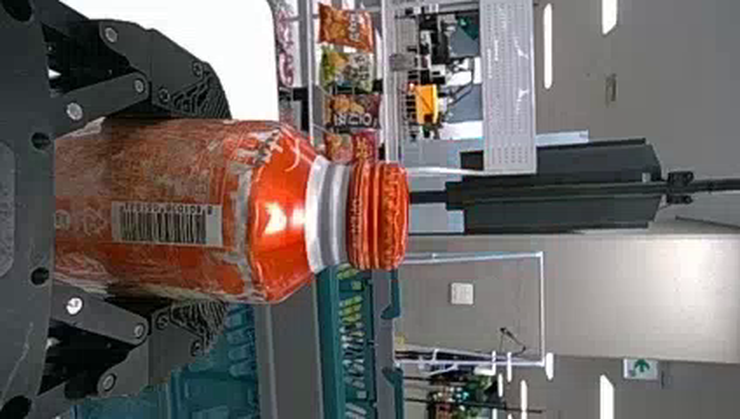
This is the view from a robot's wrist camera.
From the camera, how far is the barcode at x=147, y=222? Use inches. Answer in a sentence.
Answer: From the lens, the barcode at x=147, y=222 is about 4.6 inches away.
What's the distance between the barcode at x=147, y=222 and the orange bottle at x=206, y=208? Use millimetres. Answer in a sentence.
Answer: The direct distance between the barcode at x=147, y=222 and the orange bottle at x=206, y=208 works out to 22 millimetres.
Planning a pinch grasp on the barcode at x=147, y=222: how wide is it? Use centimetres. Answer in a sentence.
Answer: The real width of the barcode at x=147, y=222 is roughly 1.2 centimetres.
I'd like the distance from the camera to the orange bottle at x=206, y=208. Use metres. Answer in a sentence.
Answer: The orange bottle at x=206, y=208 lies at roughly 0.114 metres from the camera.
